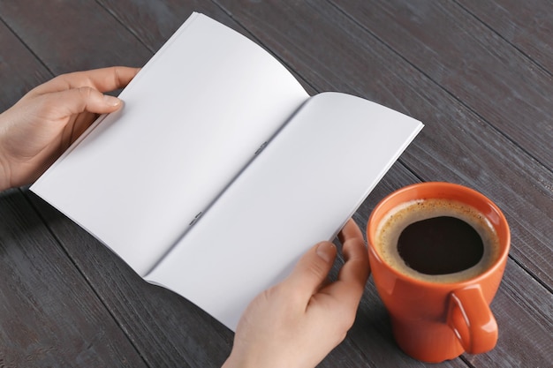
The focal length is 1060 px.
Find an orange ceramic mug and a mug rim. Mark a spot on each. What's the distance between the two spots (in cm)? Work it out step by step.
Orange ceramic mug: pixel (439, 292), depth: about 62.1 cm
Mug rim: pixel (444, 187), depth: about 67.2 cm
Difference across the image: about 6.2 cm
Depth difference = 67.2 - 62.1 = 5.1 cm
Distance = sqrt(difference across the image^2 + depth difference^2) = sqrt(6.2^2 + 5.1^2) = 8.0 cm
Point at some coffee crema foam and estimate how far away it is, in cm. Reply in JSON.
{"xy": [427, 213], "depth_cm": 67.5}
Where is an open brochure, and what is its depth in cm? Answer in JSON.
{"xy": [222, 167], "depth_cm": 77.2}
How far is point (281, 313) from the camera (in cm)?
66.7
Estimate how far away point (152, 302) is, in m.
0.759
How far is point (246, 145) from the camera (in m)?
0.782
